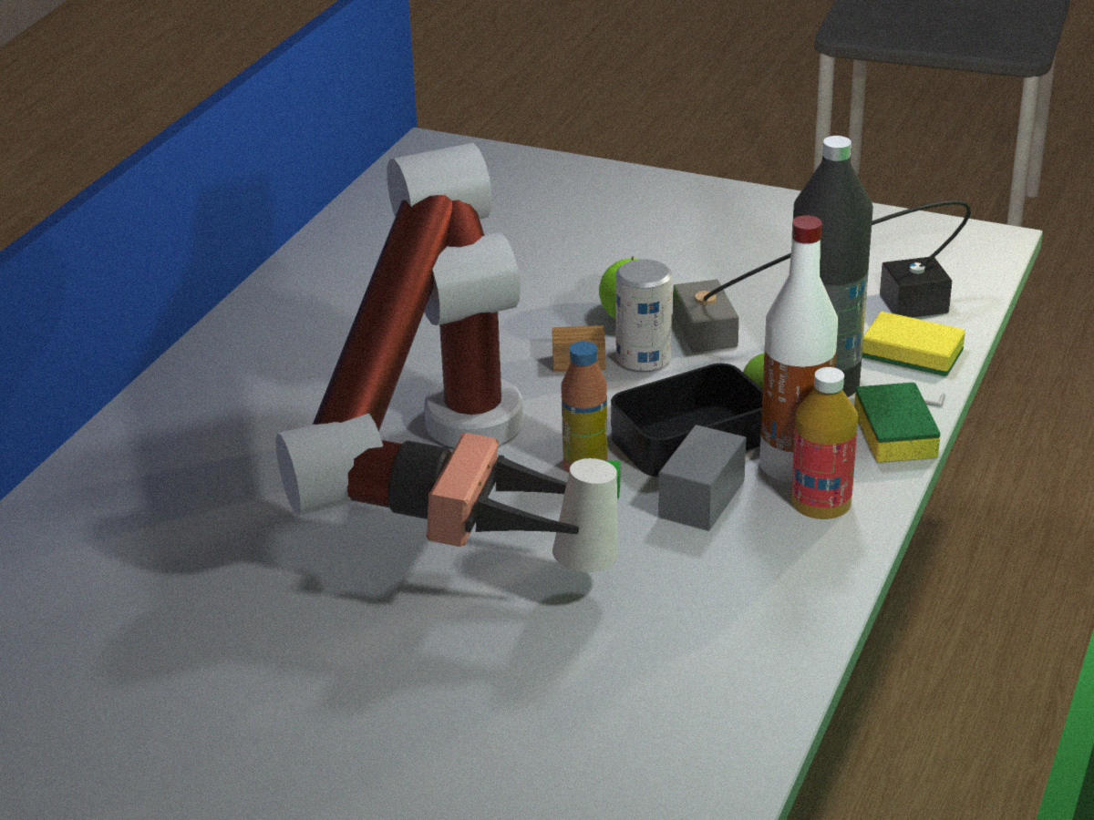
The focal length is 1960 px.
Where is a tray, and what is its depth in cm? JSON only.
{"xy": [681, 407], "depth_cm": 226.3}
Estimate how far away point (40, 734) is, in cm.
183.2
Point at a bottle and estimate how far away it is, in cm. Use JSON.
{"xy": [824, 449], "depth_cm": 203.5}
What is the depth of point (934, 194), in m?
4.134
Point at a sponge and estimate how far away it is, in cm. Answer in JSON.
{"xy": [913, 343], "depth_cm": 232.2}
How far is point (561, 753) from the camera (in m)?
1.795
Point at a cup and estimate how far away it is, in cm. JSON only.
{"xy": [590, 517], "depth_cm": 191.5}
